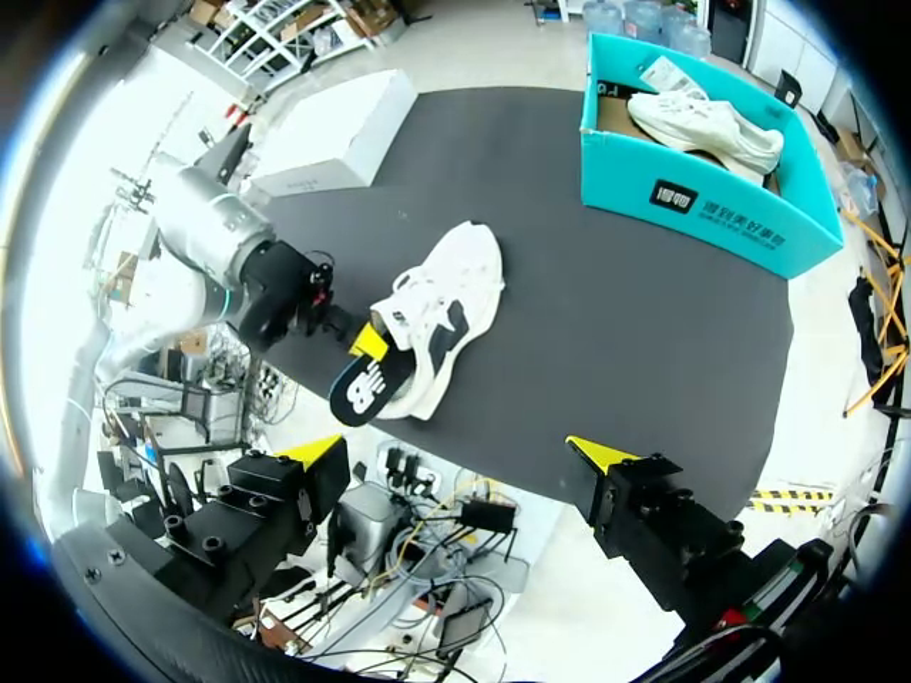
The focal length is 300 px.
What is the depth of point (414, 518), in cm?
102.7
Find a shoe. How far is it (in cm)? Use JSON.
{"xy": [456, 278], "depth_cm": 35.9}
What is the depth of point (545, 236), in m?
0.404
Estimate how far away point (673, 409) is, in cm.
31.4
